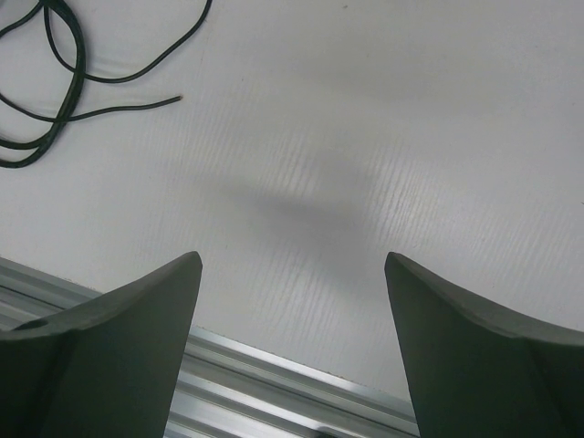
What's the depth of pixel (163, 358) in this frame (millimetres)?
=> Approximately 110 mm.
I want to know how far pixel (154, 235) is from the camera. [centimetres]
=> Close to 27.8 cm.
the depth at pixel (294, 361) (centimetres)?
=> Around 28.0 cm.
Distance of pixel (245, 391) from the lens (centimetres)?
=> That's 28.7 cm.
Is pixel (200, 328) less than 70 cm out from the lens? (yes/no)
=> yes
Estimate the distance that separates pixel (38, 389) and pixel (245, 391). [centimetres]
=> Straight line: 25.4 cm.
